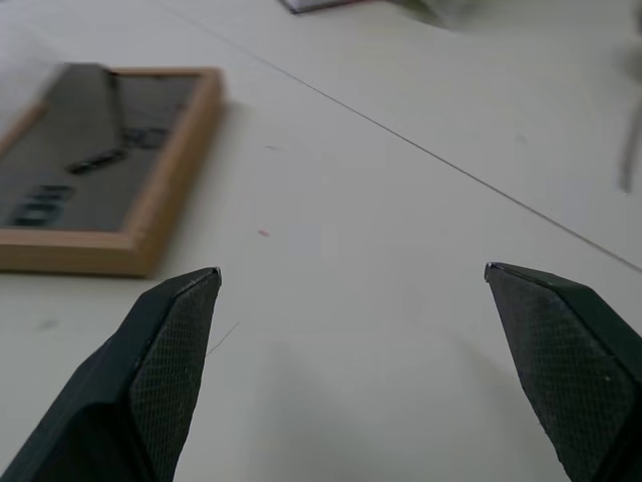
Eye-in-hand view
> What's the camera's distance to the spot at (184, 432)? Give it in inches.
3.0 inches
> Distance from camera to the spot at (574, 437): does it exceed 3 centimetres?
Yes
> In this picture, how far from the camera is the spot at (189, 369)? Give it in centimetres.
7.9 centimetres
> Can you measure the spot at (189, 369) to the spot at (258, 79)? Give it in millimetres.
262 millimetres
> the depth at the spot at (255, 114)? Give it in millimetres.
263 millimetres
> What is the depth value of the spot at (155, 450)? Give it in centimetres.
6.3 centimetres
